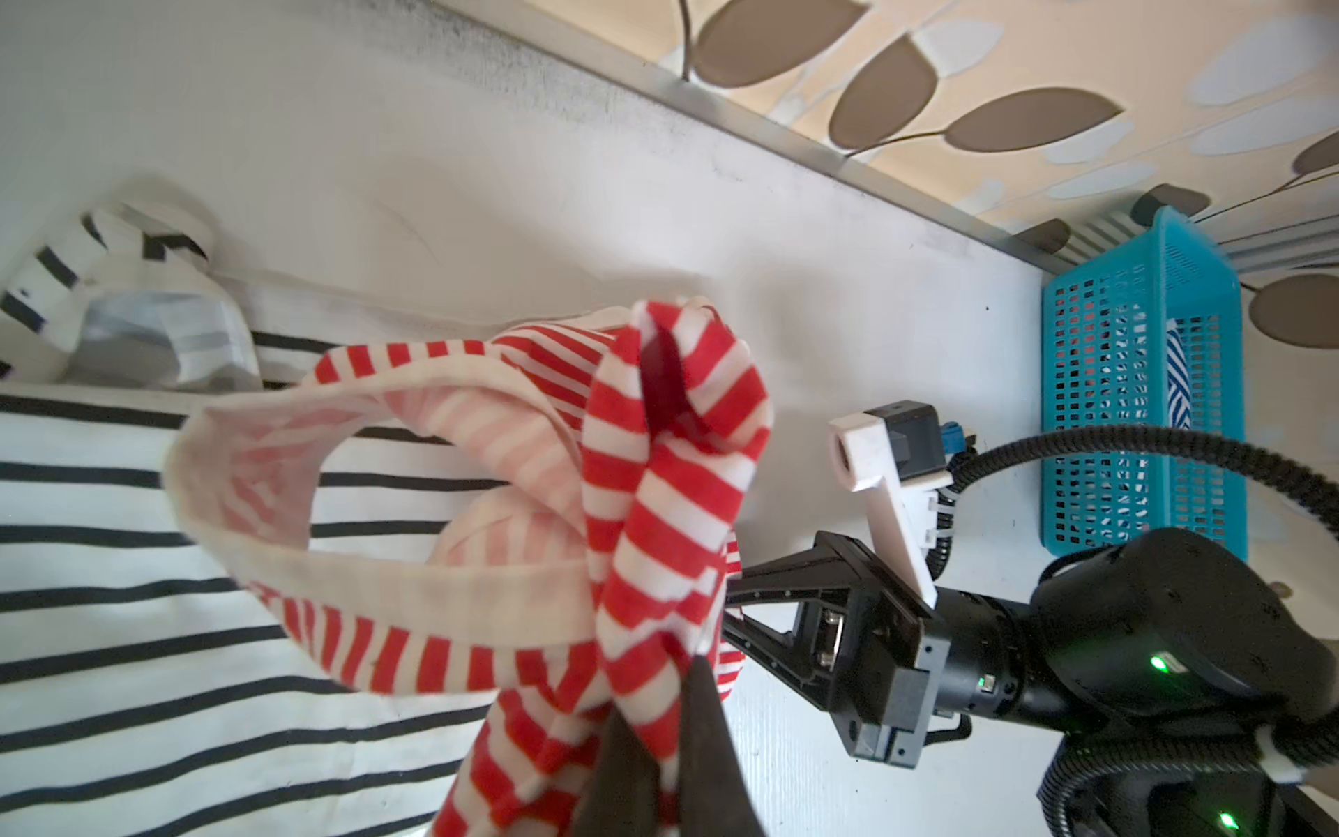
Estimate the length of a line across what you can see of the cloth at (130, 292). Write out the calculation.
Physical size ≈ 6.1 cm
Opposite edges: (130, 204), (130, 386)
Apparent size = 386 - 204 = 182 px
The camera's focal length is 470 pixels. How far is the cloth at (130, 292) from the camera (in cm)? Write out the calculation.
Distance = focal length * physical size / apparent size = 470 * 6.1 / 182 = 15.8 cm
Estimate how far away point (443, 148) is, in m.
0.224
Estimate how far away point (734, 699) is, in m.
0.299
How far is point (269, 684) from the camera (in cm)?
18.6
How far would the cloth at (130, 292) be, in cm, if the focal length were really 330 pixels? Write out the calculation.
Distance = focal length * physical size / apparent size = 330 * 6.1 / 182 = 11.1 cm
